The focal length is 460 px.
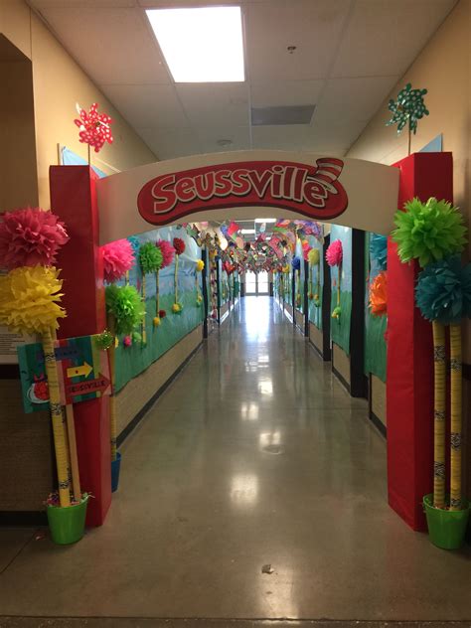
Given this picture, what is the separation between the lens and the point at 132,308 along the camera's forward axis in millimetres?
3207

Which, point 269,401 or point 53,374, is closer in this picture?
point 53,374

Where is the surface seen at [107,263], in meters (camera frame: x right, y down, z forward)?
(-0.85, -0.33, 3.04)

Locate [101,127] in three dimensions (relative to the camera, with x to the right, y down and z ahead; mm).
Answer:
(-842, -1174, 2893)

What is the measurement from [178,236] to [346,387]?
3.50 m

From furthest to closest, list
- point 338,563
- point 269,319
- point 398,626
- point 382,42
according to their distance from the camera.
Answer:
point 269,319, point 382,42, point 338,563, point 398,626

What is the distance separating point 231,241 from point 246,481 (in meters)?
8.36

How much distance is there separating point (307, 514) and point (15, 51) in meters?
3.36

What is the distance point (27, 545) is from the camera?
8.88 ft

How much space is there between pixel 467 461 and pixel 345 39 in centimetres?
287

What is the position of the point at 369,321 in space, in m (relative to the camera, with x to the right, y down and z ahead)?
(1.45, 0.08, 4.99)

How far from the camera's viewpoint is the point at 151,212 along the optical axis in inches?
113

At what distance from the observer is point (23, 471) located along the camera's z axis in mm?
2924

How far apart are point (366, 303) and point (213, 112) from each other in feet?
9.13

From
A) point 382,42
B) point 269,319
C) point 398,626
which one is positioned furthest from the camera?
point 269,319

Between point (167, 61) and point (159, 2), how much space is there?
0.76 metres

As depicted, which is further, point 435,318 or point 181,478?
point 181,478

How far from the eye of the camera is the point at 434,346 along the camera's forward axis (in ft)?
8.48

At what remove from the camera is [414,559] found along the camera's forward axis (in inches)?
97.5

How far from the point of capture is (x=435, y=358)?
2.58 metres

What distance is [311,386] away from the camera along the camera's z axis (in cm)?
667

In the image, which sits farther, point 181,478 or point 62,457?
point 181,478

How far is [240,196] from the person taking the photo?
286 centimetres
